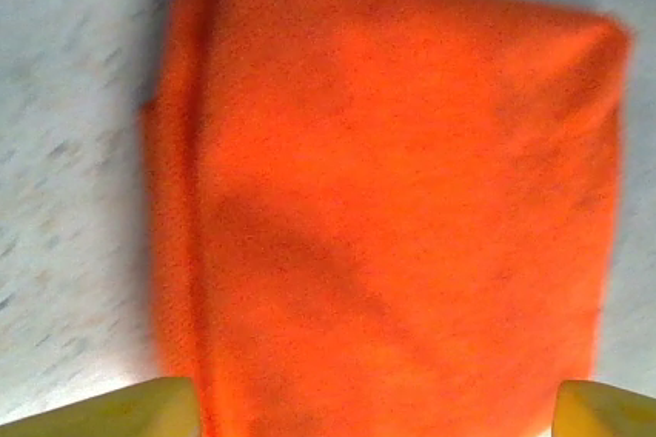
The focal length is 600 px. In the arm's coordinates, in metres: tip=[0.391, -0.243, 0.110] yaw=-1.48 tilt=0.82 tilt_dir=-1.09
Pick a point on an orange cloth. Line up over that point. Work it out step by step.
Orange cloth: at (382, 145)
Going straight down, the gripper lands at: (153, 286)
Offset right in the image ≈ 0.067 m
Offset up in the image ≈ 0.031 m
Image right, in the arm's axes = (cos(yaw), sin(yaw)) = (cos(-1.48), sin(-1.48)) = (0.091, -0.996)
Image up, in the arm's axes = (-sin(yaw), cos(yaw)) = (0.996, 0.091)
Move = offset right × image right + offset up × image up = 0.067 × (0.091, -0.996) + 0.031 × (0.996, 0.091) = (0.037, -0.064) m
New position = tip + move = (0.391, -0.243) + (0.037, -0.064) = (0.428, -0.307) m
Length of the move = √(0.037² + (-0.064)²) = 0.074 m
Lined up before the move (within 0.02 m)? 0.074 ≥ 0.02, so no
